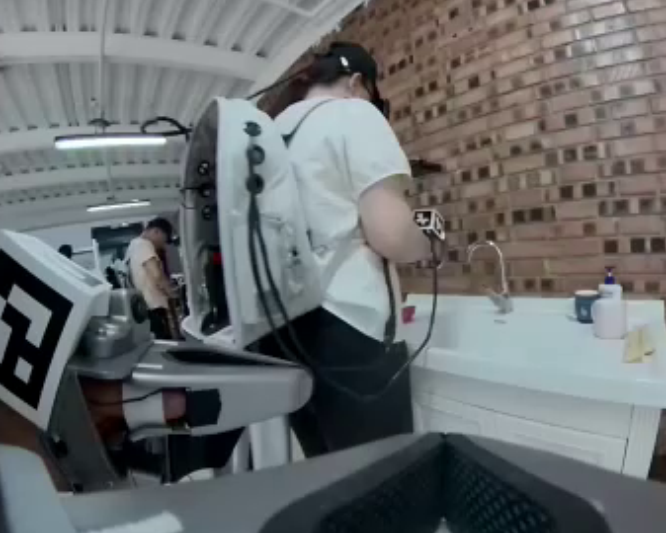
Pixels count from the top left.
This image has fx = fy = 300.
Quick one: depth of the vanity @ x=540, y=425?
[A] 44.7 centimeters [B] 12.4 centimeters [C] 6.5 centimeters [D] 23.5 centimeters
A

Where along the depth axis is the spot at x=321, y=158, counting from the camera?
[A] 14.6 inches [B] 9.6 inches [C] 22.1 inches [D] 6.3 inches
C

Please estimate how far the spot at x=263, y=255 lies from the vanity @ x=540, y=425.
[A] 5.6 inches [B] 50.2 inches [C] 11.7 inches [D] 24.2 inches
D

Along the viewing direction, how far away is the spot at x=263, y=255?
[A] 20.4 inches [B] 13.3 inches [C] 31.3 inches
A

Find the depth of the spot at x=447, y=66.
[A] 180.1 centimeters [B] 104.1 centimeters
B

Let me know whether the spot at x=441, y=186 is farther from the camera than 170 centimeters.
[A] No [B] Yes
A

